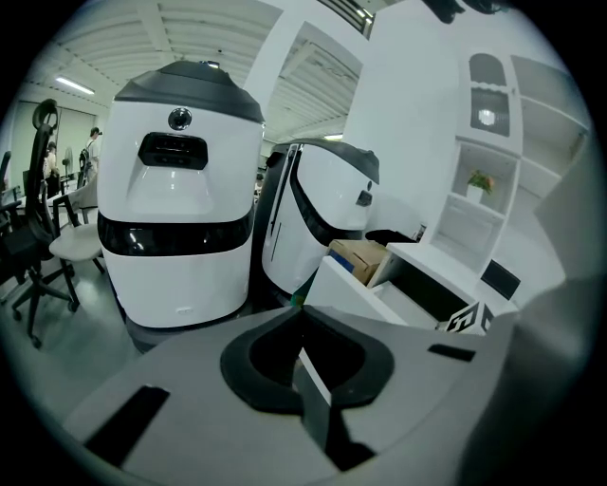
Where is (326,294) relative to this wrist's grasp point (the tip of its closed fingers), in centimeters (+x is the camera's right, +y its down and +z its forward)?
(2.7, 2.5, 7.8)

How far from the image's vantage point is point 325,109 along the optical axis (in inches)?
97.46

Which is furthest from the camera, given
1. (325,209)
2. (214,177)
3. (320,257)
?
(320,257)

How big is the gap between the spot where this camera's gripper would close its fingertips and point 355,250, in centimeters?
34.8

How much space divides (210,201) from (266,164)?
0.628 metres

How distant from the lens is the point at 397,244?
34.4 centimetres

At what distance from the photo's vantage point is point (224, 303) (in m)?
0.484

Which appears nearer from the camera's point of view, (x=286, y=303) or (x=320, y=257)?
(x=320, y=257)

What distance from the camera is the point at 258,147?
0.395 m

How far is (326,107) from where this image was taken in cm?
239.3

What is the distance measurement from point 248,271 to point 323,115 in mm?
3839

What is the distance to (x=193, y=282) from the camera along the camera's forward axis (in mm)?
371

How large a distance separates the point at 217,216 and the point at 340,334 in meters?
0.403

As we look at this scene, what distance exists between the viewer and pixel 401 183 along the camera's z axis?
791mm

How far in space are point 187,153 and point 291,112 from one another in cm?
402.4

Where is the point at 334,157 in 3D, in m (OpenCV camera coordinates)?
(0.139, -0.347, 0.552)

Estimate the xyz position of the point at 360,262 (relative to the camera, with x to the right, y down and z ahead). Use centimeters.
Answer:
(16.4, 6.7, 37.6)

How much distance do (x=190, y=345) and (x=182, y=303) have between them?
494 mm

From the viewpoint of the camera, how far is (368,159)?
0.597m

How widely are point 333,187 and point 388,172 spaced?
0.599 meters

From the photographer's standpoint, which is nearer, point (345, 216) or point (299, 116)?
point (345, 216)

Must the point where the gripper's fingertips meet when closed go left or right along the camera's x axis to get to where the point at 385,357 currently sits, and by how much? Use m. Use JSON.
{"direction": "right", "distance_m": 0.028}

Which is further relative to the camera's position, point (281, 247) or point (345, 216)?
point (281, 247)

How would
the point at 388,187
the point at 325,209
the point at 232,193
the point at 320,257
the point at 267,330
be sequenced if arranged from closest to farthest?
the point at 267,330
the point at 232,193
the point at 325,209
the point at 320,257
the point at 388,187

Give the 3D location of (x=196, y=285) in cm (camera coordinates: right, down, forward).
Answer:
(-33.1, 14.8, 38.0)

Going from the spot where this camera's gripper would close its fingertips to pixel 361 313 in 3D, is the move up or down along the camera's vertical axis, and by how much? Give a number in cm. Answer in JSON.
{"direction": "down", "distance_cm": 2.9}

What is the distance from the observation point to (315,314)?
90 millimetres
